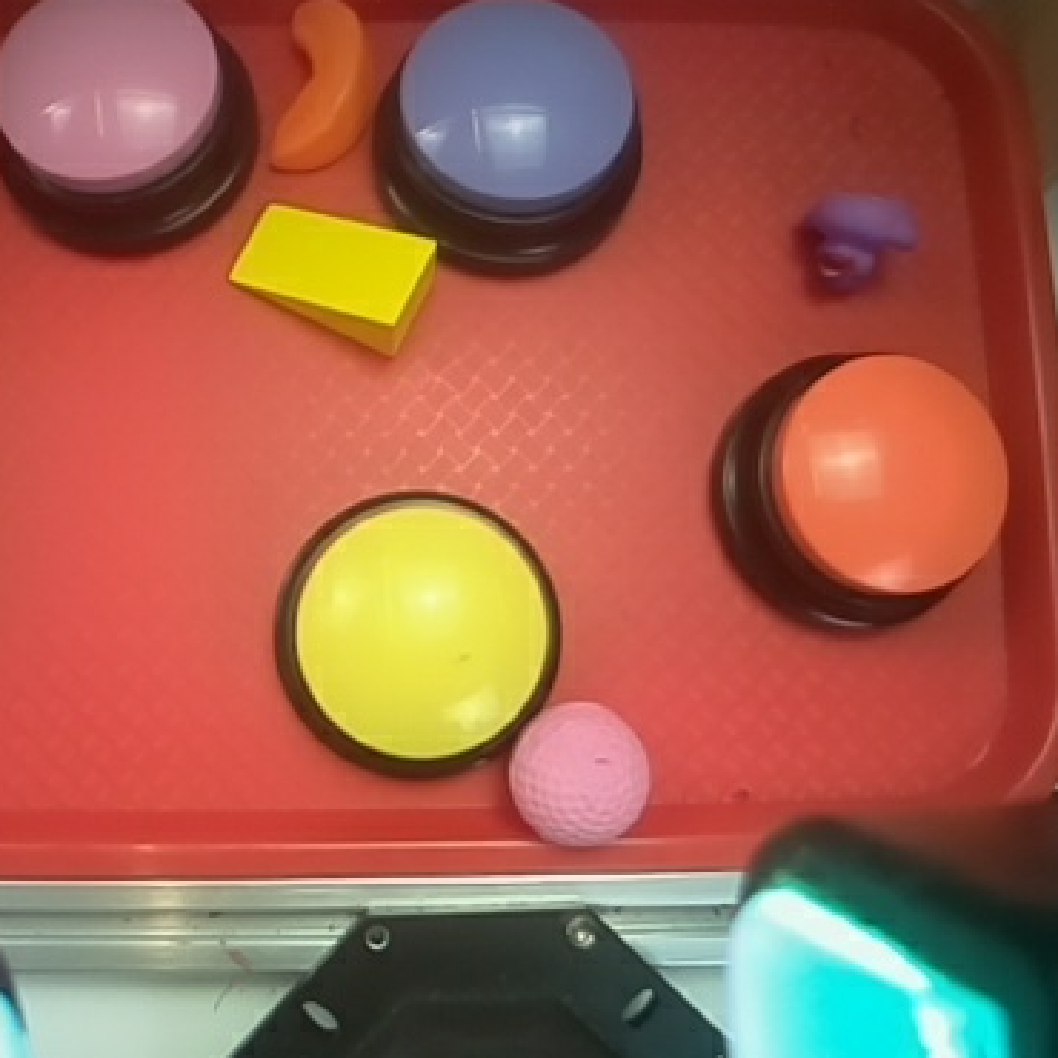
Is the width of the pink ball larger than 0.056 meters? Answer yes or no.
Answer:
no
Pick the pink button near (110, 95) as your reference: is the yellow button near (418, 630) to the left or to the right in the frame?
Answer:
right
Find the small yellow wedge block near (338, 270) in the image. Is the tray near (98, 704) to the right or left of it?
Answer:
left
With respect to the image's vertical axis, is the orange button near (887, 476) displaced down or up from the pink ball?
Answer:
up
